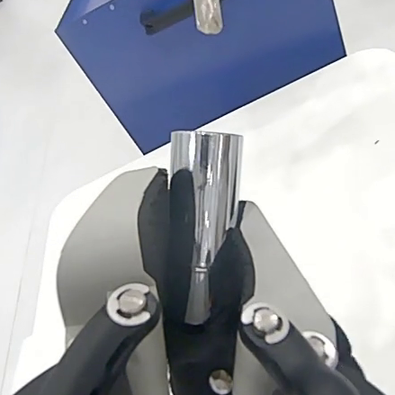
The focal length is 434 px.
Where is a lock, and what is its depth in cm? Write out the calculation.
Position in the image: (204, 180)
Edge pixels: (194, 324), (207, 130)
Apparent size = √((207 − 194)² + (324 − 130)²) = 194 px
True size ≈ 5.1 cm
Depth = focal length × true size / apparent size = 434 × 5.1 / 194 = 11.4 cm
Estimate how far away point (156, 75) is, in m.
0.703
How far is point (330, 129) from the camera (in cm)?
56.8
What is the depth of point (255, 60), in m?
0.687
